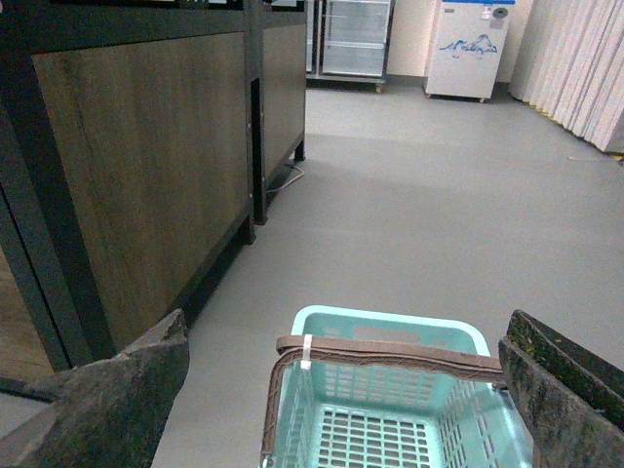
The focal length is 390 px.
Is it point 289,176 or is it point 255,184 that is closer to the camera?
point 255,184

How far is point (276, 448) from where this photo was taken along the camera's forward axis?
423 millimetres

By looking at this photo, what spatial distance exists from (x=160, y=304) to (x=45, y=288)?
232mm

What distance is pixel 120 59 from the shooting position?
0.489 metres

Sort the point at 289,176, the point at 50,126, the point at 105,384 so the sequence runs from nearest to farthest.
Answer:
the point at 105,384 < the point at 50,126 < the point at 289,176

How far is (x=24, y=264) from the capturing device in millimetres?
432

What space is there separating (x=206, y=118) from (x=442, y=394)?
658mm

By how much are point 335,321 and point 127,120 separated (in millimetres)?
426

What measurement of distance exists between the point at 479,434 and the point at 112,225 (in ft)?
1.816

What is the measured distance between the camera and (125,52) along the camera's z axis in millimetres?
496

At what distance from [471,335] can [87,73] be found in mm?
634

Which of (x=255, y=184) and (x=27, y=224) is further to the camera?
(x=255, y=184)

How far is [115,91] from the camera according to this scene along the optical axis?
0.486 m

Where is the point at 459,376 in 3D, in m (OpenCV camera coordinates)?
(0.155, 0.144, 0.406)

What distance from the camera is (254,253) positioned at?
1.037 metres

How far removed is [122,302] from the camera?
21.31 inches

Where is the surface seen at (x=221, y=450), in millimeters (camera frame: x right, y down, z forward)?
(-136, 321, 586)

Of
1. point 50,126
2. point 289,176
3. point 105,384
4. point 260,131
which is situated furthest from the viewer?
point 289,176

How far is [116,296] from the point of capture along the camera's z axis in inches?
20.75

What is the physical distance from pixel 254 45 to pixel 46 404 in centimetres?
103.9

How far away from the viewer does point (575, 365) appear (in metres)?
0.075

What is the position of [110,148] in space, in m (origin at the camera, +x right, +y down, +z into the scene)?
(-0.253, -0.114, 0.487)

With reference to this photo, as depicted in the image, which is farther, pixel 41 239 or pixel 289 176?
pixel 289 176
